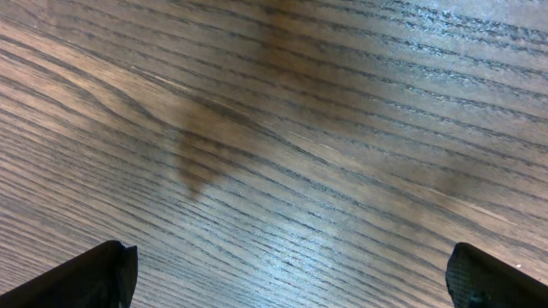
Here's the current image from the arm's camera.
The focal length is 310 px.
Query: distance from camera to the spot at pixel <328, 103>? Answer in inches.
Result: Roughly 4.0 in.
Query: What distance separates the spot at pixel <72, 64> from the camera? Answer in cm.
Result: Roughly 10.9 cm.
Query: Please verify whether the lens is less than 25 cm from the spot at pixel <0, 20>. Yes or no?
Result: Yes.
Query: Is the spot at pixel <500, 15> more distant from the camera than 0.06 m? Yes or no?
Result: Yes.
